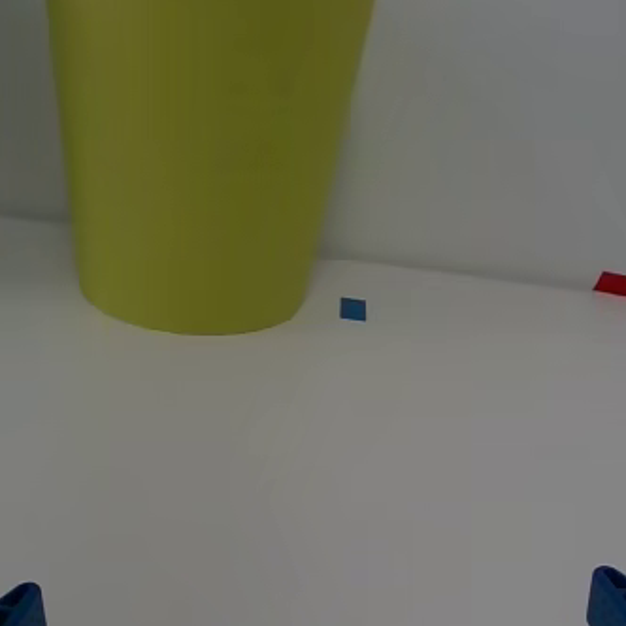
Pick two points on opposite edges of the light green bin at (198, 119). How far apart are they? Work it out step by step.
True size ≈ 17.0 cm
Edge pixels: (57, 93), (342, 150)
Size in pixels = √((342 - 57)² + (150 - 93)²) = 291 px
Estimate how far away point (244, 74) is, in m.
0.379
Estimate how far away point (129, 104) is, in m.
0.388
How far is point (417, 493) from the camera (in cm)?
35.2
